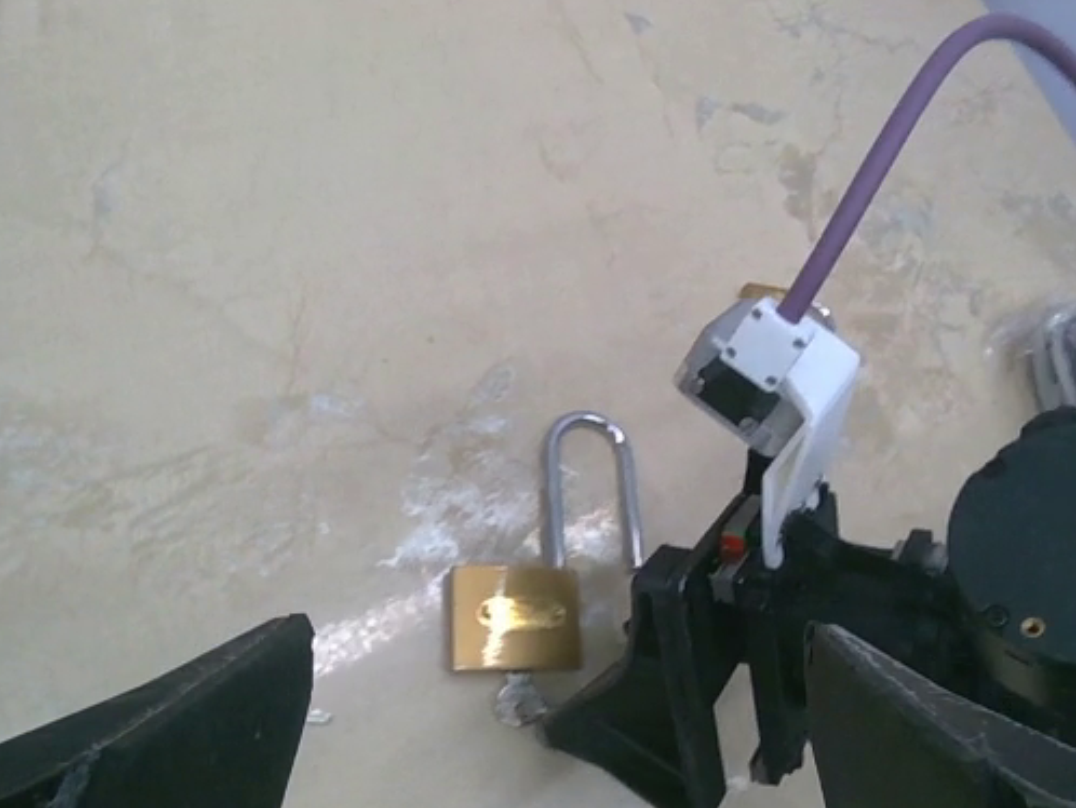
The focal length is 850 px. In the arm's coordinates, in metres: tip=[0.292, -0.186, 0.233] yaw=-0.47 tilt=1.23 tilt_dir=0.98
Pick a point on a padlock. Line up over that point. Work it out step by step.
Padlock: pixel (513, 612)
Where the gripper would land: (403, 741)
Gap right in the image ≈ 0.041 m
Gap up in the image ≈ 0.054 m
Image right, in the arm's axes = (cos(yaw), sin(yaw)) = (cos(-0.47), sin(-0.47)) = (0.892, -0.453)
Image up, in the arm's axes = (-sin(yaw), cos(yaw)) = (0.453, 0.892)
Move = gap right · image right + gap up · image up = 0.041 · (0.892, -0.453) + 0.054 · (0.453, 0.892) = (0.061, 0.030) m
Target = tip + move = (0.292, -0.186) + (0.061, 0.030) = (0.353, -0.156) m
Distance to move = √(0.061² + 0.030²) = 0.068 m
Lined up before moving (within 0.02 m)? 0.068 ≥ 0.02, so no
